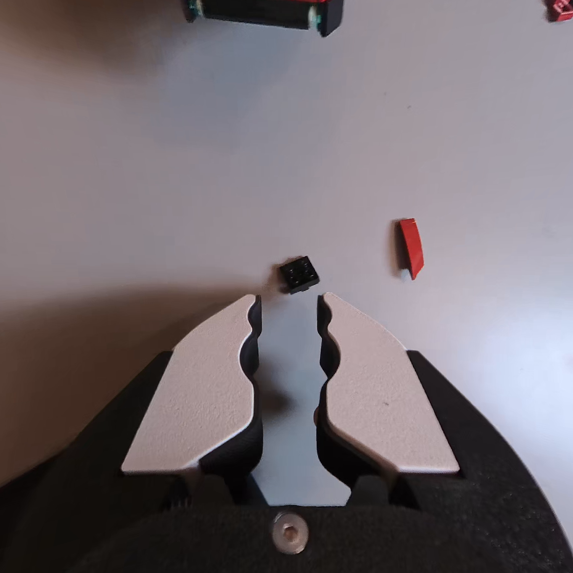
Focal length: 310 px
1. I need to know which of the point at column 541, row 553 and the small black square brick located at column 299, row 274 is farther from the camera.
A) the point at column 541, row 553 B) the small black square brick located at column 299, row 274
B
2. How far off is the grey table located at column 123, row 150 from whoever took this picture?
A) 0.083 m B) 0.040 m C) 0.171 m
C
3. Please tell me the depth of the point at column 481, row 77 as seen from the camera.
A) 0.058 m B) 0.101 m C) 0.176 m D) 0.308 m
C
